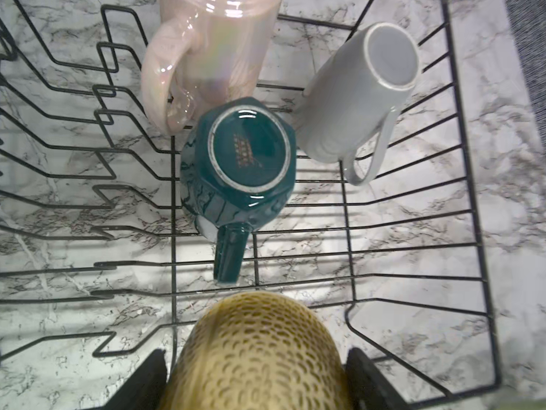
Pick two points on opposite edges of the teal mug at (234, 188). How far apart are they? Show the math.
Actual size ≈ 6.8 cm
Endpoints: (181, 155), (276, 215)
Apparent size = √((276 − 181)² + (215 − 155)²) = 112 px
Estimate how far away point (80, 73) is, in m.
0.25
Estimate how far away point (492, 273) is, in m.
0.34
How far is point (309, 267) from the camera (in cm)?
28.3
